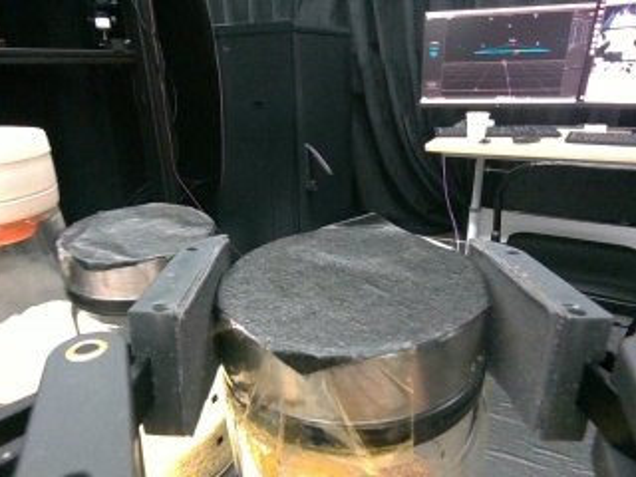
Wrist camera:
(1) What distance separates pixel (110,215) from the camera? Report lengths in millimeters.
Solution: about 162 mm
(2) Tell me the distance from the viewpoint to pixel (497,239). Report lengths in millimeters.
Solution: about 1345 mm
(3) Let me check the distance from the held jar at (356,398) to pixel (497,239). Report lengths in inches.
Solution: about 55.1 in
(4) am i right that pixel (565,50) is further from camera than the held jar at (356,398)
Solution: yep
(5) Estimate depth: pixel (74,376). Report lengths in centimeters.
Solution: about 5.8 cm
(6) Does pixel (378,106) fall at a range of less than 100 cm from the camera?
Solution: nope
